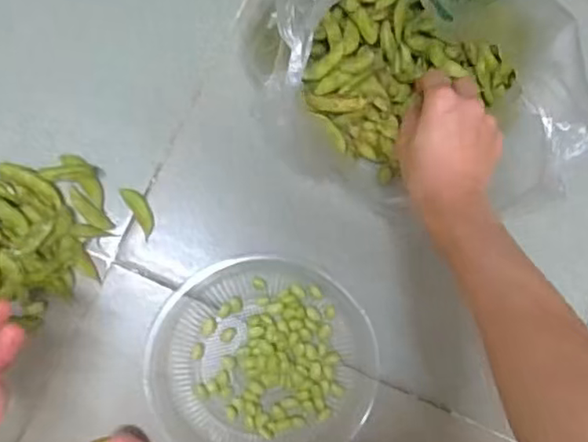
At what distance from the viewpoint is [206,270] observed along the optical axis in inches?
20.41

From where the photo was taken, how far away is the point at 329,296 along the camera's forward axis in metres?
0.517

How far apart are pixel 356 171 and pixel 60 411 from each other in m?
0.307

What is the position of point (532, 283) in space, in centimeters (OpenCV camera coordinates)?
(13.6, 3.6, 33.5)

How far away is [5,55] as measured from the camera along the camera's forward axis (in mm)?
523

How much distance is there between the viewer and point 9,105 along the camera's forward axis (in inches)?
20.48

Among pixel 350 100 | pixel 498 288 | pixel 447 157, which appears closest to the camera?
pixel 498 288

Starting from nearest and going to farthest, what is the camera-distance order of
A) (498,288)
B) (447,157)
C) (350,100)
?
(498,288) → (447,157) → (350,100)

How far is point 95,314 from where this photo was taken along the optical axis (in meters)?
0.507

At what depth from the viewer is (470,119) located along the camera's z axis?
15.90 inches

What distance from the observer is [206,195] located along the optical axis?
52.8 cm

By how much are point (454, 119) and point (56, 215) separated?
31.3 cm

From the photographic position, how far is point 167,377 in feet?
1.669

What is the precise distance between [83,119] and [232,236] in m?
0.151

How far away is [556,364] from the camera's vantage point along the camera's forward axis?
11.41 inches

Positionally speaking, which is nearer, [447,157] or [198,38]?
[447,157]

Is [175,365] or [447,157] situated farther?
[175,365]

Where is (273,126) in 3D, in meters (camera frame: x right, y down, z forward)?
(-0.016, -0.079, 0.530)

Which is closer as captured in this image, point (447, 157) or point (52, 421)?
point (447, 157)

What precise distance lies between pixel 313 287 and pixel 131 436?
0.604ft

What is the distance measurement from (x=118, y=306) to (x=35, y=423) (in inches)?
4.29

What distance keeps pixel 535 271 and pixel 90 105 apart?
36.9cm

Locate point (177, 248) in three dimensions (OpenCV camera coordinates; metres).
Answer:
(-0.095, 0.024, 0.520)
